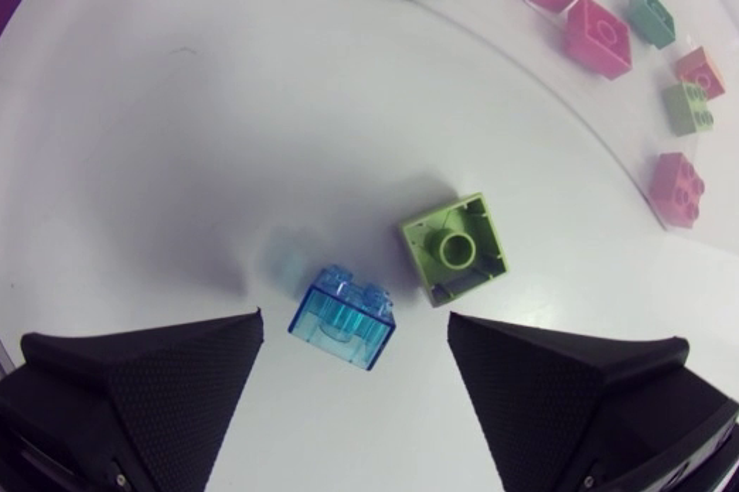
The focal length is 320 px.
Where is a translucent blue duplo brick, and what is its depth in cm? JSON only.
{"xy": [341, 323], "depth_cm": 10.4}
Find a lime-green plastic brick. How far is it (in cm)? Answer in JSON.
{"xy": [449, 235], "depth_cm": 10.8}
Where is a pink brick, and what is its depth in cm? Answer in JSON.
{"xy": [596, 47], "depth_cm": 9.9}
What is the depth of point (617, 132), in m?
0.124
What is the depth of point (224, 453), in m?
0.141
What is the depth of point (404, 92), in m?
0.125
